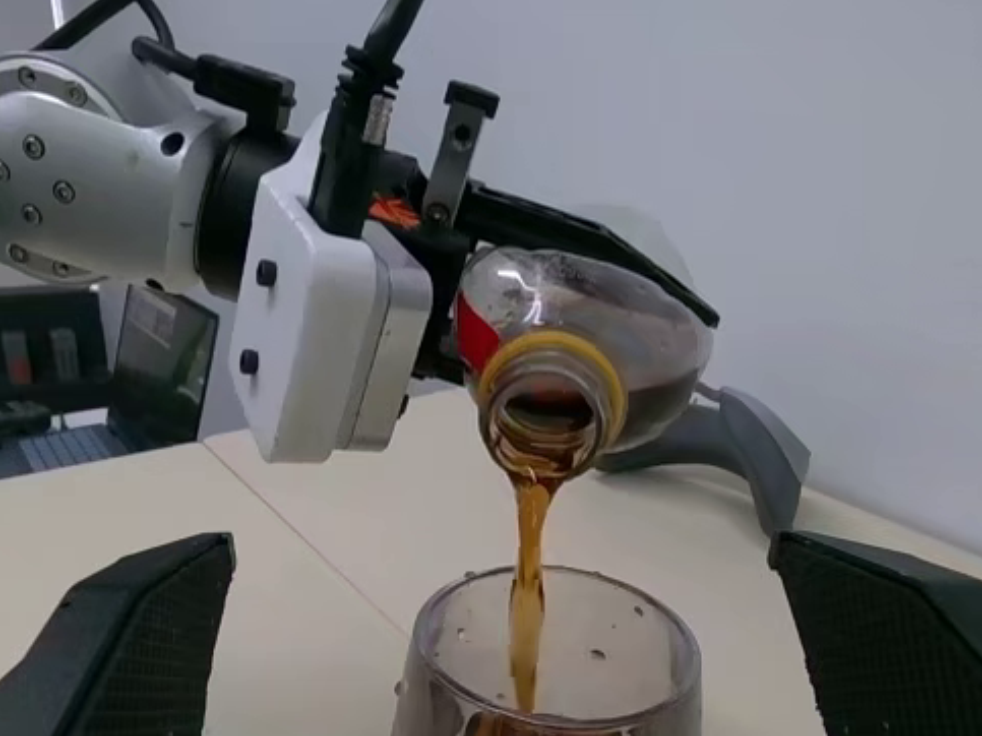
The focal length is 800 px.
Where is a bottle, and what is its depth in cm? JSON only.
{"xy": [584, 358], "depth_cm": 16.4}
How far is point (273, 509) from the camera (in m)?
0.58
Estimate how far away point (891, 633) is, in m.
0.08
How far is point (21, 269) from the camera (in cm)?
21.9
